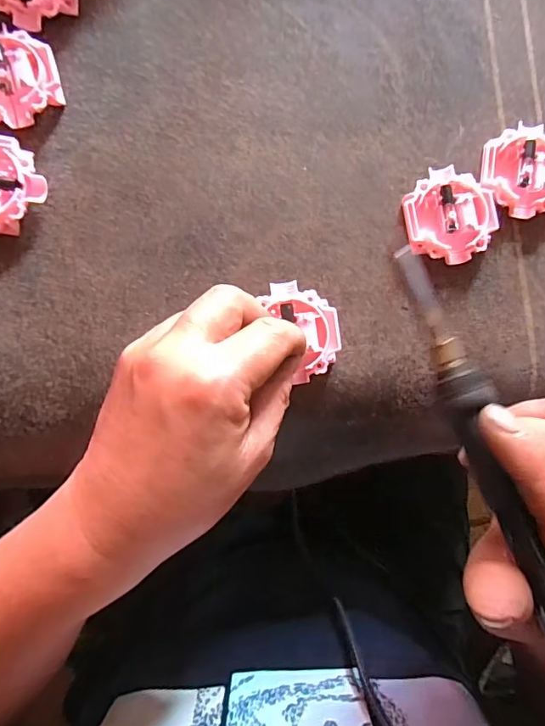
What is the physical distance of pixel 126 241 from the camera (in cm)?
27.4

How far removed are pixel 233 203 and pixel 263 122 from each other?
53 mm

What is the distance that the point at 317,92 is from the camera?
0.28 m

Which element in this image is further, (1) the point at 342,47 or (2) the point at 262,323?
(1) the point at 342,47

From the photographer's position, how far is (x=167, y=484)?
0.19 meters

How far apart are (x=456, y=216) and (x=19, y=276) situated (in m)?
0.25

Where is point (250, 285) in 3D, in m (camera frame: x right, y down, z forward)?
(-0.012, -0.046, 0.273)

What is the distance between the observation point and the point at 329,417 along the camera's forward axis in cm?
27.8

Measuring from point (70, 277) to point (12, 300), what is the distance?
3.3cm

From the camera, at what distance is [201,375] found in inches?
7.43

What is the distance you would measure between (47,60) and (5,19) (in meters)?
0.04

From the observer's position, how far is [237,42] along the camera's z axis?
10.90 inches

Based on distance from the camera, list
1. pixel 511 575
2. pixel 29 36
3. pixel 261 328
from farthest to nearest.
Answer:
pixel 29 36 > pixel 261 328 > pixel 511 575

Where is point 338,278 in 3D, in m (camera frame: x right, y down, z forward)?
(0.039, -0.050, 0.273)

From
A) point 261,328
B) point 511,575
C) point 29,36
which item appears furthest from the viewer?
point 29,36

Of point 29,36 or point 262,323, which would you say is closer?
point 262,323

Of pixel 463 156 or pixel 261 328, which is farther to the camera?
pixel 463 156

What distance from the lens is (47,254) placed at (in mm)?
275

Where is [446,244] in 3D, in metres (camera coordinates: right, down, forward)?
(0.100, -0.068, 0.259)

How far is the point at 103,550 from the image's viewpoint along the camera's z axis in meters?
0.20

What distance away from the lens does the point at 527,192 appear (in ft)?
0.85

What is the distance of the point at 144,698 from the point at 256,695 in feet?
0.21

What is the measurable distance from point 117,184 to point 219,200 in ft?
0.19
